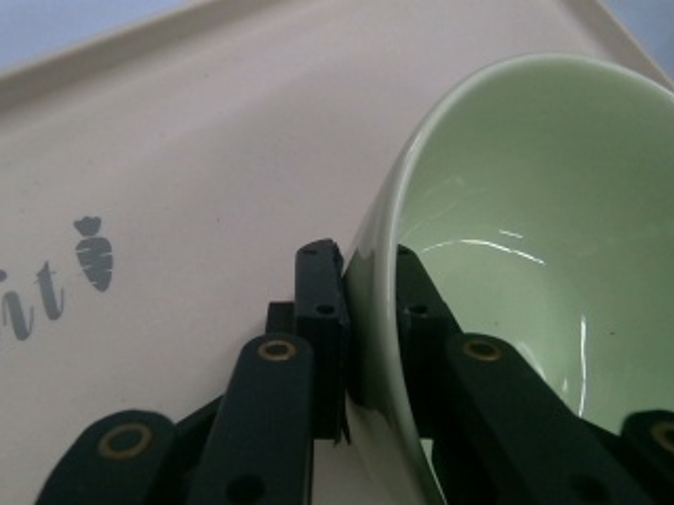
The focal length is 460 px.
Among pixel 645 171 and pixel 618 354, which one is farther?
pixel 618 354

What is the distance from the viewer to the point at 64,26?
5.15 inches

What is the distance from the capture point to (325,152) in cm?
15.1

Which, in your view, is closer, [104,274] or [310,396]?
[310,396]

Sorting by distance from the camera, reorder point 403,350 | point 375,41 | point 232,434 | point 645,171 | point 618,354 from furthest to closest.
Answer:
1. point 375,41
2. point 618,354
3. point 645,171
4. point 403,350
5. point 232,434

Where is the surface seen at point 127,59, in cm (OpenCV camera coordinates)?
(-6.2, -5.7, 13.0)

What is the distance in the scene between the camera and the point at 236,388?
6.2cm

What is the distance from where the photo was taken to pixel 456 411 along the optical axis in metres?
0.07

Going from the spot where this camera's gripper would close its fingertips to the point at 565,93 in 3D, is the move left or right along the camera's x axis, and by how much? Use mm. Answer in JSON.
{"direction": "right", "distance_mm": 44}

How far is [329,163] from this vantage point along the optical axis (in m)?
0.15

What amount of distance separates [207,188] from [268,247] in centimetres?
2.5

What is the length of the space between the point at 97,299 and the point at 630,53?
10.16 inches

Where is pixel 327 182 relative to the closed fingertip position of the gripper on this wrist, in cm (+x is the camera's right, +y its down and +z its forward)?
(-0.5, -3.0, 3.3)

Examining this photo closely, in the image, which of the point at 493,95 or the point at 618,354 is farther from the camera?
the point at 618,354

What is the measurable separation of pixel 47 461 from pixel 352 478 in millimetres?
71

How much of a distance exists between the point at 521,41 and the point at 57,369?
22.2 centimetres

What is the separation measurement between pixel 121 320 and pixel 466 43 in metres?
0.17

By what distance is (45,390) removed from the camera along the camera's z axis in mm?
100

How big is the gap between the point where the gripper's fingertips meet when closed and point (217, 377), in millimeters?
41

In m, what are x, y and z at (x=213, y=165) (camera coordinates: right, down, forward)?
(-0.037, -0.026, 0.134)

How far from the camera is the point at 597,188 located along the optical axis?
0.390 feet

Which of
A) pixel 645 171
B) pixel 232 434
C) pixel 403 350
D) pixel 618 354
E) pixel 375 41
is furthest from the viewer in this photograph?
pixel 375 41

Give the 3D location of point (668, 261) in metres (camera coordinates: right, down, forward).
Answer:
(0.081, 0.002, 0.117)

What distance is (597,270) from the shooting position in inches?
5.30

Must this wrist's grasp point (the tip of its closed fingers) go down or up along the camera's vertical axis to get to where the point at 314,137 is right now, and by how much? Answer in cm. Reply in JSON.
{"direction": "up", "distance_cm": 4.5}

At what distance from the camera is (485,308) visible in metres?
0.14

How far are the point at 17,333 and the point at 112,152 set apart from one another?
0.175 ft
